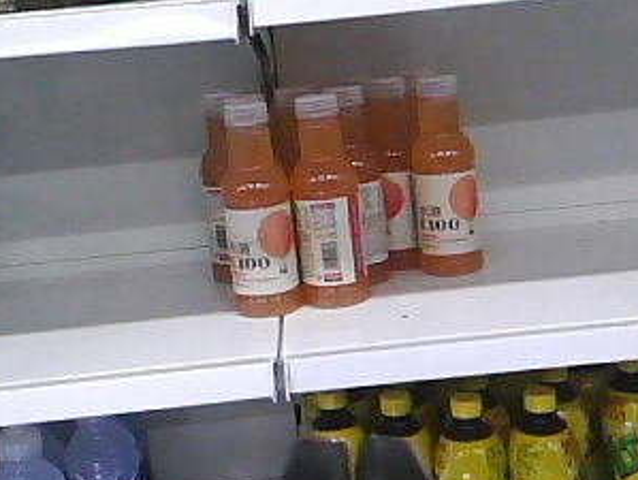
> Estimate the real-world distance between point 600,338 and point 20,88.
67.3cm
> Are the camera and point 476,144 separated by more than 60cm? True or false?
true
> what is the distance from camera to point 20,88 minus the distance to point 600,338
29.1cm
